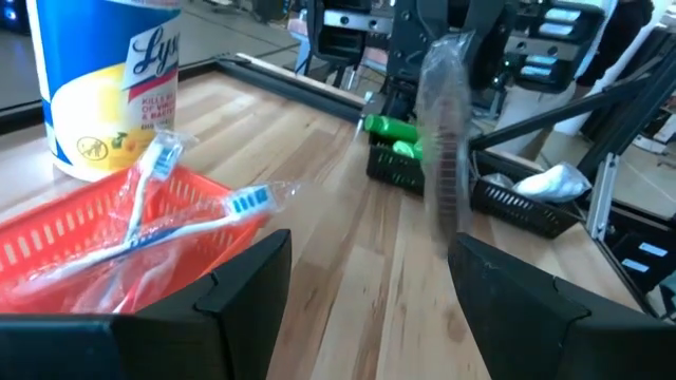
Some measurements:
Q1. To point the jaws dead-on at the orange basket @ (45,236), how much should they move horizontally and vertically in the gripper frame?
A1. Left by 0.195m; down by 0.044m

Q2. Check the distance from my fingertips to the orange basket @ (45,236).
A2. Roughly 0.221m

